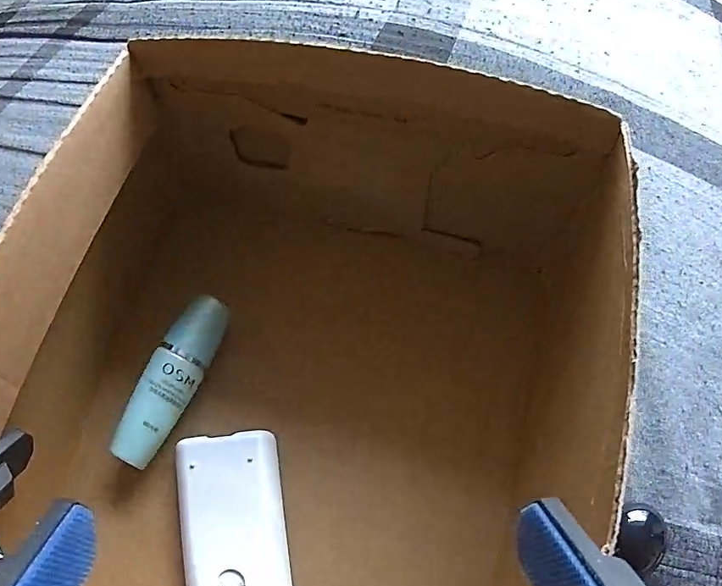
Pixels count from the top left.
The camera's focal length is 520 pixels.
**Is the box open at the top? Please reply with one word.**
Yes

**Is point (436, 386) nearer to the point the photo was taken from than point (191, 39)?**
No

**From where the camera stands, is the teal bottle @ (172, 382) or point (252, 259) closer?**
teal bottle @ (172, 382)

**For this image, determine the depth of the white remote @ (240, 575). (in cm) Number only.**
18.8

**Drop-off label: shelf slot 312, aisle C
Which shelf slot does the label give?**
Slot 312

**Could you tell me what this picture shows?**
An open cardboard box holding a small pale teal bottle and a white plastic device, with gripper fingers at the lower edges of the view.

**What's the camera depth reading for point (191, 489)? (in cm) Number only.**
20.6

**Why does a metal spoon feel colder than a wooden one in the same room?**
Metal conducts heat away from your hand faster than wood does.

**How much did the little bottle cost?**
Can't tell from the photo.

